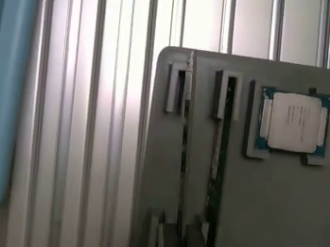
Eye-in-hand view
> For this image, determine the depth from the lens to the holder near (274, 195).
292 millimeters.
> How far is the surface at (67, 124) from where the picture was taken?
288 millimeters.
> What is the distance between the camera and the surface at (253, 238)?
293 millimeters.
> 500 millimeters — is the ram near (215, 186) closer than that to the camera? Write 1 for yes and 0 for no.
1
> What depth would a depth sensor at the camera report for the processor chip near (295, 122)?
277 millimeters.
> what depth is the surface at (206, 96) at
283 millimeters.
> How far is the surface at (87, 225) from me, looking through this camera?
292 millimeters.
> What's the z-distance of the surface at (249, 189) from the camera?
290 millimeters.
